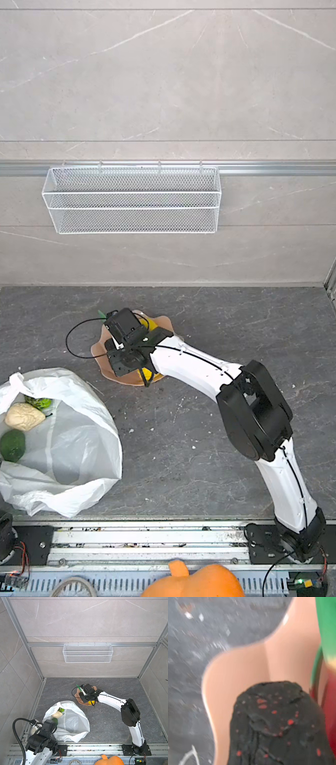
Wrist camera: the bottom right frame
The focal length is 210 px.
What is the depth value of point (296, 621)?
Looks like 15.4 centimeters.

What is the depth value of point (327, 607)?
Looks like 10.8 centimeters.

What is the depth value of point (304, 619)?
Looks like 15.3 centimeters.

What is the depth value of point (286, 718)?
Looks like 7.8 centimeters.

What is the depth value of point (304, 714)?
Looks like 7.9 centimeters.

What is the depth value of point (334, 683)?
Looks like 10.9 centimeters.

